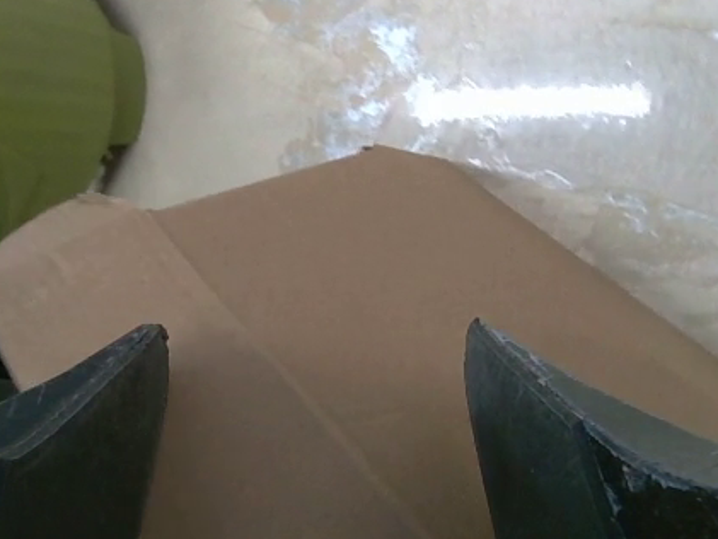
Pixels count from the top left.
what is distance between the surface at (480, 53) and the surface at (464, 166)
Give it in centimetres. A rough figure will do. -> 4
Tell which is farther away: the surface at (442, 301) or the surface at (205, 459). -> surface at (442, 301)
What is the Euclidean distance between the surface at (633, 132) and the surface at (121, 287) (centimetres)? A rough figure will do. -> 17
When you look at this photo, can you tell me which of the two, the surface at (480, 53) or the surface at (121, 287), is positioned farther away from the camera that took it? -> surface at (480, 53)
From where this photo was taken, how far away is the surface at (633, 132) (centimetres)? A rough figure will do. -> 23
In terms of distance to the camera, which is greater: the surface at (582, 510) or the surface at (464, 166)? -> surface at (464, 166)
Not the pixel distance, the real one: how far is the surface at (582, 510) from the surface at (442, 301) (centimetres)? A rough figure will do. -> 11
